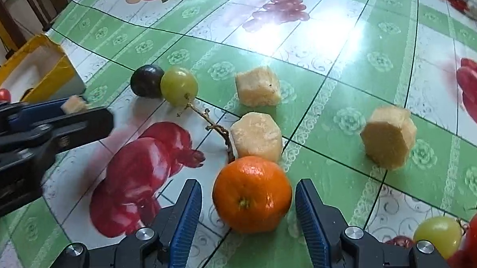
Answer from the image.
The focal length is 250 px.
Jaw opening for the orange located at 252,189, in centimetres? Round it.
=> roughly 3 centimetres
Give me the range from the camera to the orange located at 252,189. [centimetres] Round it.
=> 10 centimetres, roughly.
